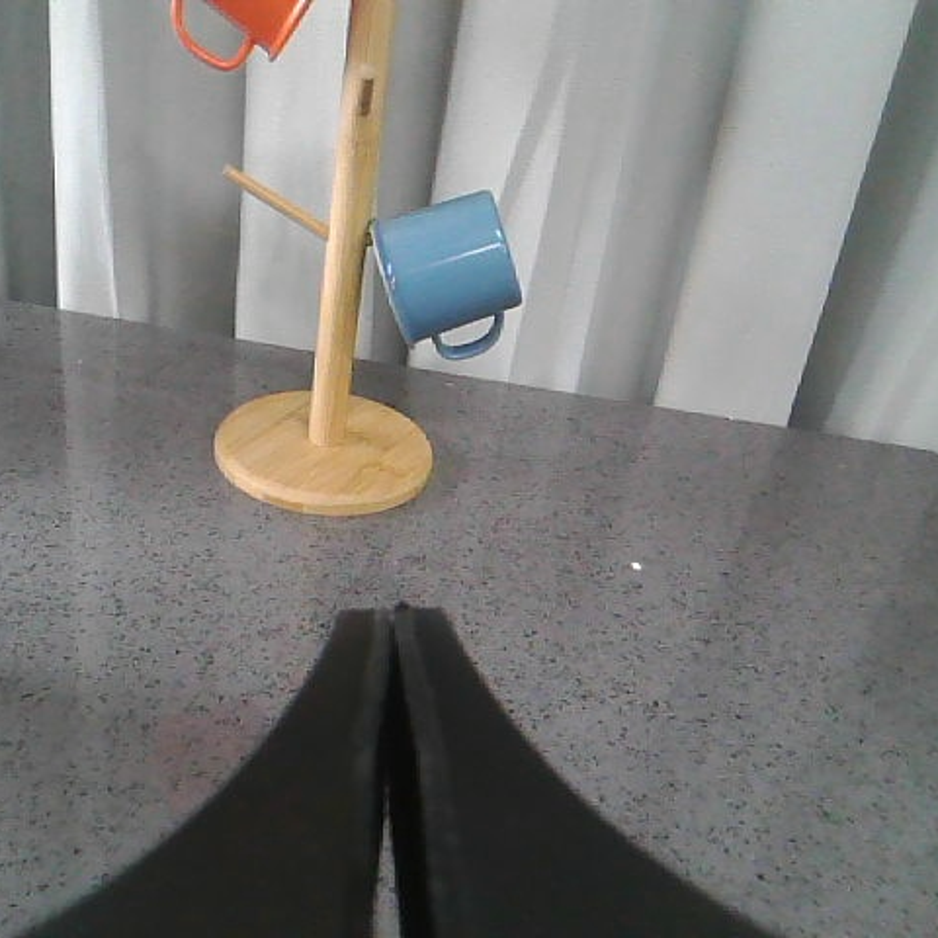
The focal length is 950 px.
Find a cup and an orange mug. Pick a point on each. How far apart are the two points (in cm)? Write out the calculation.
Cup: pixel (444, 255), depth ≈ 49.4 cm
Orange mug: pixel (274, 30), depth ≈ 45.2 cm
Difference in the image plane ≈ 12.6 cm
Depth difference = 49.4 - 45.2 = 4.2 cm
Distance = √(difference in the image plane² + depth difference²) = √(12.6² + 4.2²) = 13.3 cm
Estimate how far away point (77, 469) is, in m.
0.53
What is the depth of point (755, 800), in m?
0.39
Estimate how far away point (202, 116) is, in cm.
68.8
